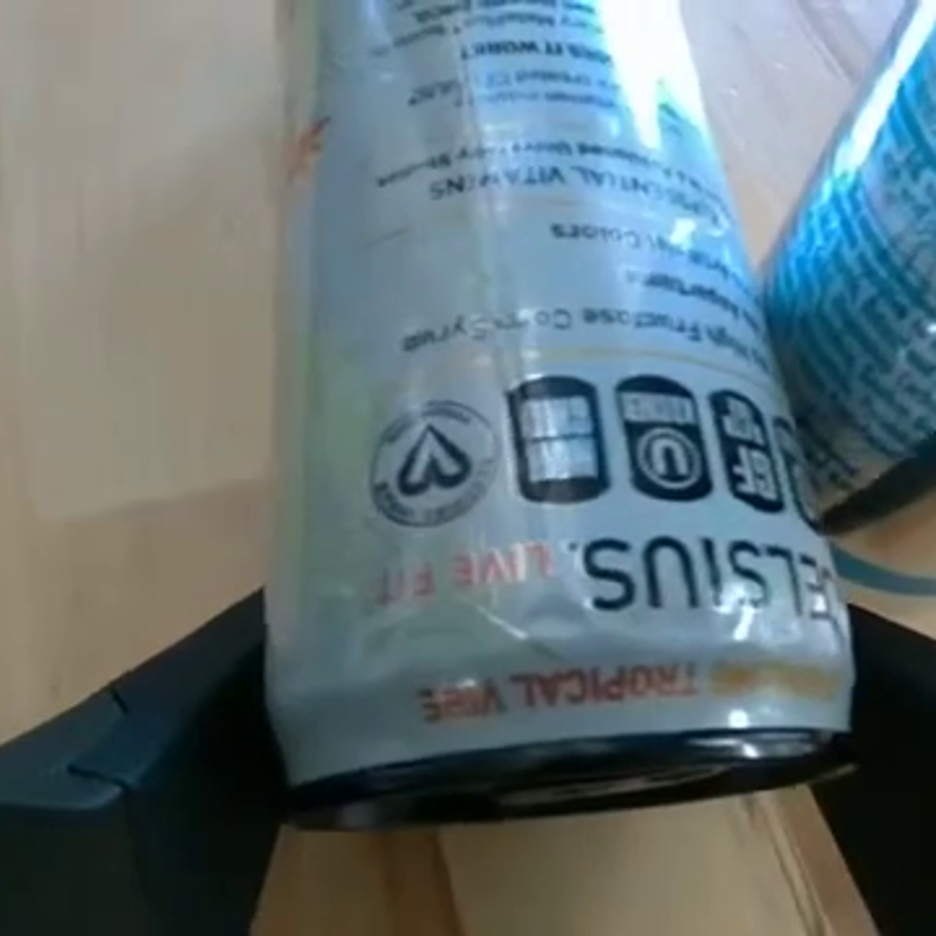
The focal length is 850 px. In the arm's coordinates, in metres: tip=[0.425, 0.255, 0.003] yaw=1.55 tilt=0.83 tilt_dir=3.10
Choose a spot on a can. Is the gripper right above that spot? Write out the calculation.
Can: pixel (557, 648)
Spot straight below the gripper: (560, 616)
Gap right in the image ~ -0.006 m
Gap up in the image ~ -0.016 m
Image right, in the arm's axes = (cos(yaw), sin(yaw)) = (cos(1.55), sin(1.55)) = (0.021, 1.000)
Image up, in the arm's axes = (-sin(yaw), cos(yaw)) = (-1.000, 0.021)
Move = gap right * image right + gap up * image up = -0.006 * (0.021, 1.000) + (-0.016) * (-1.000, 0.021) = (0.016, -0.006) m
Goal = tip + move = (0.425, 0.255) + (0.016, -0.006) = (0.441, 0.249) m
Distance to move = sqrt(0.016**2 + (-0.006)**2) = 0.017 m
Lined up (within 0.02 m)? 0.017 < 0.02, so yes
